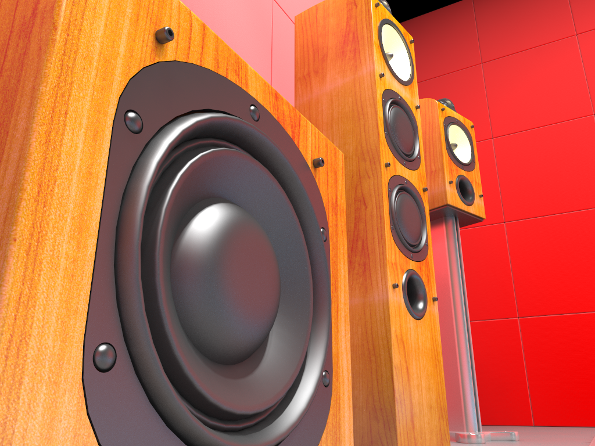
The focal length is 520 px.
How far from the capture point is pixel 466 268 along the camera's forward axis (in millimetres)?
2742

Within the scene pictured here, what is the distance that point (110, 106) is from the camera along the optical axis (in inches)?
11.4

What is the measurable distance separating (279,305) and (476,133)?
2765 millimetres

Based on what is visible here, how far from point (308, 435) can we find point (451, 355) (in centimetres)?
115

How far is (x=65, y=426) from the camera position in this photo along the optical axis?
0.23m

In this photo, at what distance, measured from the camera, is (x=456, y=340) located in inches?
57.5

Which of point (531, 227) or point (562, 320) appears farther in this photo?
point (531, 227)

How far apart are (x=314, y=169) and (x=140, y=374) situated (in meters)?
0.29

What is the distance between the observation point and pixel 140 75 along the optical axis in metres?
0.32

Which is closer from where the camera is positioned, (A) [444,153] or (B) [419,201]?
(B) [419,201]

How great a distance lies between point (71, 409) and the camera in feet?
0.78

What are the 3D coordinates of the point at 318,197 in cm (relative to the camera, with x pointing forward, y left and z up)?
(51, -2, 2)

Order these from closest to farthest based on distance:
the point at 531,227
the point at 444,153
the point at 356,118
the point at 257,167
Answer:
the point at 257,167 < the point at 356,118 < the point at 444,153 < the point at 531,227

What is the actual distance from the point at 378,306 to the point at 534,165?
2.13 meters

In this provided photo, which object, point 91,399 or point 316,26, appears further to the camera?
point 316,26

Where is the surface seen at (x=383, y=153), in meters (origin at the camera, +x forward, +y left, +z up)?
(1.05, -0.18, 0.14)

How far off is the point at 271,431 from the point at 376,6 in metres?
1.06

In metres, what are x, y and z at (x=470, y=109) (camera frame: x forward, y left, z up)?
(3.00, -1.01, 0.66)

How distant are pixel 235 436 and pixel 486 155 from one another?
2.81 meters

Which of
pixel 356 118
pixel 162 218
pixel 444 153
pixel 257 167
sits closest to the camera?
pixel 162 218

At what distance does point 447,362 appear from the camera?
1.47 m

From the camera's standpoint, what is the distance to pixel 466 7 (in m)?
3.21

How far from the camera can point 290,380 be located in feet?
1.32
